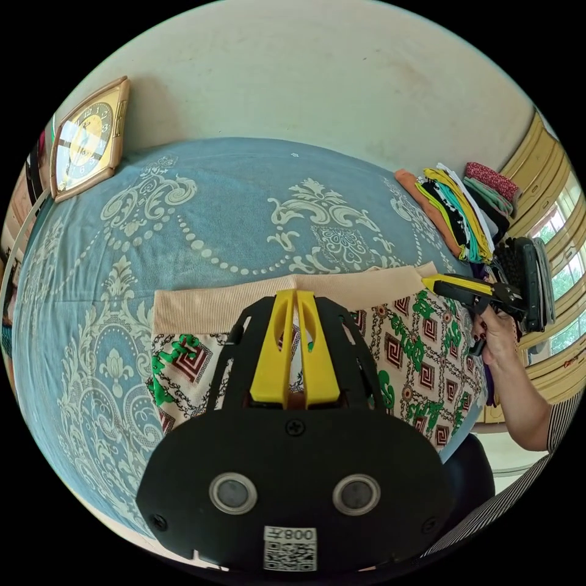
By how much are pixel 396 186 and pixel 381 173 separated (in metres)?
0.088

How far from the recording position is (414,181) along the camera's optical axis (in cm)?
50.9

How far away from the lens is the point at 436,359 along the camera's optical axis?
0.248 m

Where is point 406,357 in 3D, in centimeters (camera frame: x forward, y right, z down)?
(23.5, 18.3, 9.6)

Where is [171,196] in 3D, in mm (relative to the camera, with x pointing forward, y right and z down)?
(259, -248, -205)

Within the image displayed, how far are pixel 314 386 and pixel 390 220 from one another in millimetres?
490

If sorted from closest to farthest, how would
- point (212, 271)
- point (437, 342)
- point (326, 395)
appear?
point (326, 395), point (212, 271), point (437, 342)

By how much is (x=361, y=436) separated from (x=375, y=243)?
373mm

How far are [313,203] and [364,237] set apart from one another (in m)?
0.132

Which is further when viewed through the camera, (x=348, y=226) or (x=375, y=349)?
(x=348, y=226)

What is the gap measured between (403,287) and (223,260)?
0.321 meters

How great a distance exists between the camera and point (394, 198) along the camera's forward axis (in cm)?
47.8

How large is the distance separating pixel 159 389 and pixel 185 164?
1.604 ft

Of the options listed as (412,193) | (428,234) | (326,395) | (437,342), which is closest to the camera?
(326,395)

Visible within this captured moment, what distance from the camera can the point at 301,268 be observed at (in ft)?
0.864

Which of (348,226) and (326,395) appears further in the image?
(348,226)

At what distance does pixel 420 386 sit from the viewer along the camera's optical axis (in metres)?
0.220

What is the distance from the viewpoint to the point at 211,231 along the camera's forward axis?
25.0 centimetres

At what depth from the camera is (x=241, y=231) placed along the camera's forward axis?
26.4 cm

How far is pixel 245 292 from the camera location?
217mm

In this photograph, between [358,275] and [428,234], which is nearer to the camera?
[358,275]

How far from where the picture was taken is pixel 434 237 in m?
0.458

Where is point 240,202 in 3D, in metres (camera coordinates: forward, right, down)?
(0.289, -0.101, -0.182)
